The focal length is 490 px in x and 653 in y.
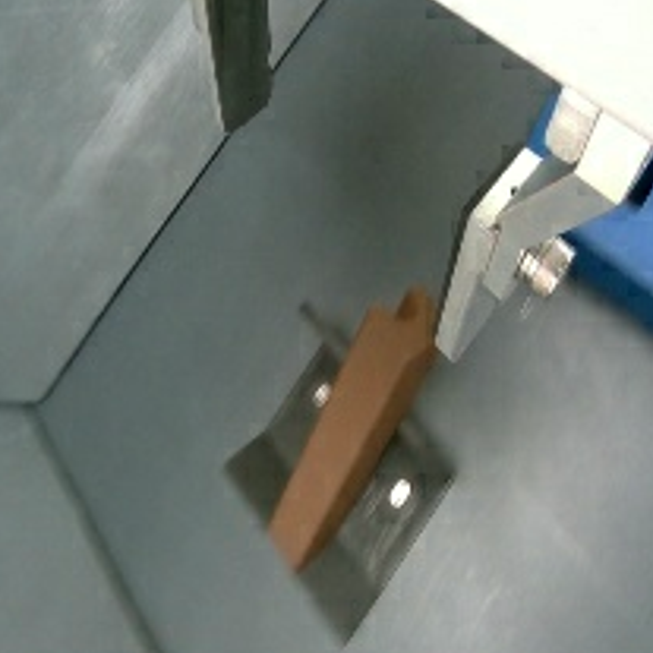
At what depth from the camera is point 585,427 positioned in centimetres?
32.7

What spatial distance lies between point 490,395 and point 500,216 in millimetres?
249

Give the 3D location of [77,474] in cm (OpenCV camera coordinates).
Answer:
(-21.5, 9.6, 42.2)

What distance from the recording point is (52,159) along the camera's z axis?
1.296 ft

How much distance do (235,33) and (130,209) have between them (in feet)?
1.03

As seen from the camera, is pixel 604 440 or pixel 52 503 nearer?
pixel 604 440

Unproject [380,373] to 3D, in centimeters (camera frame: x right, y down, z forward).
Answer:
(2.6, 1.7, 24.3)

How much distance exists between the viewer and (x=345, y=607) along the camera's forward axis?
0.32m

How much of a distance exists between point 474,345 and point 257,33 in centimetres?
25.4

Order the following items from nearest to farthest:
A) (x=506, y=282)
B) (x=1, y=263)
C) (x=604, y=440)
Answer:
(x=506, y=282) → (x=604, y=440) → (x=1, y=263)

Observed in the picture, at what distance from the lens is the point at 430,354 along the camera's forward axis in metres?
0.26

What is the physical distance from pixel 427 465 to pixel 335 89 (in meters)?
0.25

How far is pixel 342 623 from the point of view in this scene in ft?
1.03

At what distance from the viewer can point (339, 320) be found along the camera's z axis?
0.38m

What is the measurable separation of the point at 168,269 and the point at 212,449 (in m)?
0.13

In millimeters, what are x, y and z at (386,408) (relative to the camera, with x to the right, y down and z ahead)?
(30, 31, 250)

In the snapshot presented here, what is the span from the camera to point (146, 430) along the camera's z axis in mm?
411

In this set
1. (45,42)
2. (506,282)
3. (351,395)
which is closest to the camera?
(506,282)

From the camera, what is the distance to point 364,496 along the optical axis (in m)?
0.35

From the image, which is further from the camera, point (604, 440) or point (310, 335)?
point (310, 335)

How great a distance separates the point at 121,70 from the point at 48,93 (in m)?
0.06

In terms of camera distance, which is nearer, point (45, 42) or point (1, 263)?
point (45, 42)

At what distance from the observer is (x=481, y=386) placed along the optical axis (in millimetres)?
348
